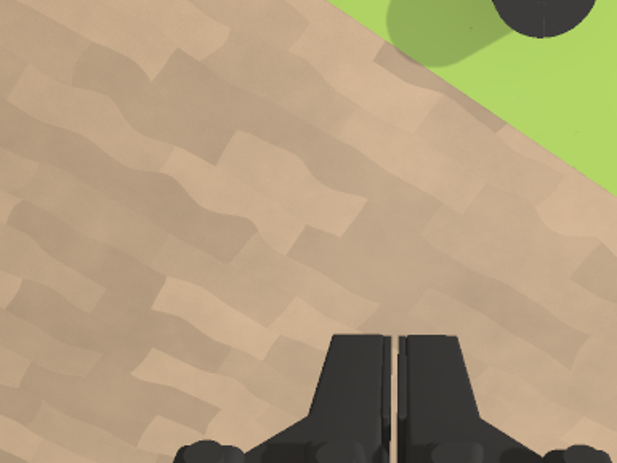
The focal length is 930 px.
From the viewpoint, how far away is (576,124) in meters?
0.437

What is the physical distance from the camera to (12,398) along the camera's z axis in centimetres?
53.3

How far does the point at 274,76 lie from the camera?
1.414 ft

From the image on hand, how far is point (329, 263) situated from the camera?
482 millimetres

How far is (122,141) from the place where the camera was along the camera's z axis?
451 mm

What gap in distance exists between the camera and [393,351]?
51.0 centimetres

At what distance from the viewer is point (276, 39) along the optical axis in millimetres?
422

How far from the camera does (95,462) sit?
55.6 centimetres

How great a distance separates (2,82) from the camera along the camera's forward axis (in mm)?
438
